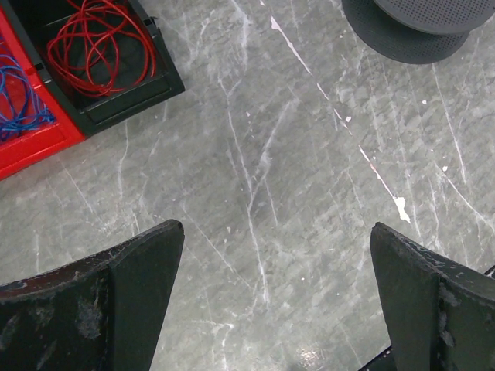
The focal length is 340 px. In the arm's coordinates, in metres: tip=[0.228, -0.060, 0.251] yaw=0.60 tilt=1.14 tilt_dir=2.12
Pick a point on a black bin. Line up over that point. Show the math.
Black bin: pixel (37, 17)
Going straight down, the gripper lands at: (259, 253)
Gap right in the picture ≈ -0.267 m
Gap up in the picture ≈ 0.263 m
Picture right, in the arm's axes = (cos(yaw), sin(yaw)) = (cos(0.60), sin(0.60)) = (0.825, 0.565)
Picture up, in the arm's axes = (-sin(yaw), cos(yaw)) = (-0.565, 0.825)
Move = gap right × picture right + gap up × picture up = -0.267 × (0.825, 0.565) + 0.263 × (-0.565, 0.825) = (-0.369, 0.066) m
New position = tip + move = (0.228, -0.060) + (-0.369, 0.066) = (-0.141, 0.006) m
Length of the move = √((-0.369)² + 0.066²) = 0.375 m
Lined up before the move (within 0.02 m)? 0.375 ≥ 0.02, so no
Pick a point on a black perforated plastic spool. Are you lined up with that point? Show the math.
Black perforated plastic spool: pixel (413, 46)
Going straight down, the gripper lands at: (259, 253)
Gap right in the picture ≈ 0.200 m
Gap up in the picture ≈ 0.281 m
Picture right, in the arm's axes = (cos(yaw), sin(yaw)) = (cos(0.60), sin(0.60)) = (0.825, 0.565)
Picture up, in the arm's axes = (-sin(yaw), cos(yaw)) = (-0.565, 0.825)
Move = gap right × picture right + gap up × picture up = 0.200 × (0.825, 0.565) + 0.281 × (-0.565, 0.825) = (0.006, 0.345) m
New position = tip + move = (0.228, -0.060) + (0.006, 0.345) = (0.234, 0.285) m
Length of the move = √(0.006² + 0.345²) = 0.345 m
Lined up (within 0.02 m)? 0.345 ≥ 0.02, so no
